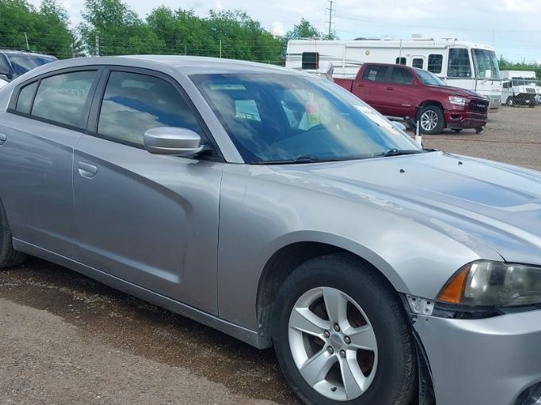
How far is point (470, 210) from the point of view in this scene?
3.18 m

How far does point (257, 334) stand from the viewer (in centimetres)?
356

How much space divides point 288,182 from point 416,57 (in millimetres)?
24044

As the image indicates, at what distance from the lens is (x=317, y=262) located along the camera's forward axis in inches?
127

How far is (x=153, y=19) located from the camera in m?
61.6

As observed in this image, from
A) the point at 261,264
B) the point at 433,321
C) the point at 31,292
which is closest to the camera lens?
the point at 433,321

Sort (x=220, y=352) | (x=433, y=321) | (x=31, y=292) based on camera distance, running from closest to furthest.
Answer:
(x=433, y=321) < (x=220, y=352) < (x=31, y=292)

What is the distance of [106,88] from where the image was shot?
14.9 feet

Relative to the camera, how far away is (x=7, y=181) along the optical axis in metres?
5.03

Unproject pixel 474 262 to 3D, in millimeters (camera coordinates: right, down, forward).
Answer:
(800, 232, 2768)

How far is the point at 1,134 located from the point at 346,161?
257 cm

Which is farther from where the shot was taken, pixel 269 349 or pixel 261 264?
pixel 269 349

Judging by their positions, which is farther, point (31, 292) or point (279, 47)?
point (279, 47)

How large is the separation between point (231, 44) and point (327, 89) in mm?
47941

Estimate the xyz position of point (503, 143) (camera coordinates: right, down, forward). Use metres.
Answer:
(5.92, -1.49, 18.09)

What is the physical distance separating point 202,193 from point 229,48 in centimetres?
4614

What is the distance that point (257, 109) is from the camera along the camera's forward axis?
13.4 feet

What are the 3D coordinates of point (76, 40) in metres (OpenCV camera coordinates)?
(-12.95, -10.83, 49.42)

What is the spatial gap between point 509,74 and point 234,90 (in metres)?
44.4

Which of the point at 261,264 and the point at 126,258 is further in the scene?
the point at 126,258

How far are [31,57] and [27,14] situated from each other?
35891 mm

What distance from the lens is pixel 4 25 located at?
47638 mm

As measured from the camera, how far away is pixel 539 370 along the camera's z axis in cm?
280
